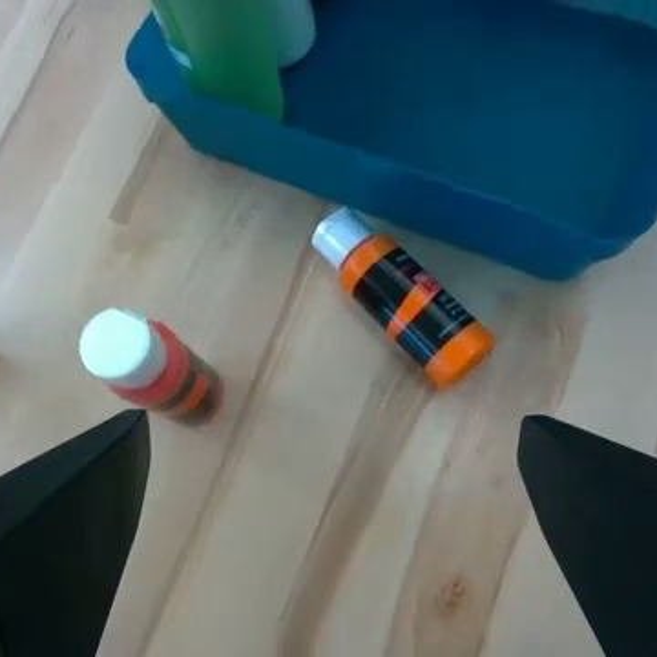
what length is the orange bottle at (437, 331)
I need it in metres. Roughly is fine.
Estimated 0.10 m.
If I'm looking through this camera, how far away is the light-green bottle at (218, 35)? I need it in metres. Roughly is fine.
Around 0.26 m.
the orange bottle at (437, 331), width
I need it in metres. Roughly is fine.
0.03 m wide.
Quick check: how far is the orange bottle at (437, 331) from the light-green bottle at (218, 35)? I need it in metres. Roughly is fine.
Somewhere around 0.16 m.
